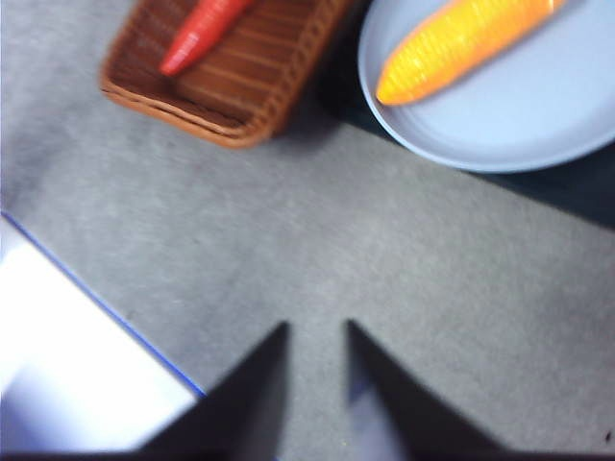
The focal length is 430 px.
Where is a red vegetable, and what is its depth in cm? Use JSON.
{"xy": [197, 39], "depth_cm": 37.3}
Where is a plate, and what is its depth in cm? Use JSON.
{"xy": [519, 115], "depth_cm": 28.3}
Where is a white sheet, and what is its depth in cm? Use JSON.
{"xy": [67, 356], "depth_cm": 38.4}
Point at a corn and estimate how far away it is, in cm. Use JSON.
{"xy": [461, 43], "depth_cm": 27.3}
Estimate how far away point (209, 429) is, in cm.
7.0
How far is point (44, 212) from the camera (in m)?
0.445
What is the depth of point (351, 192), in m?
0.321
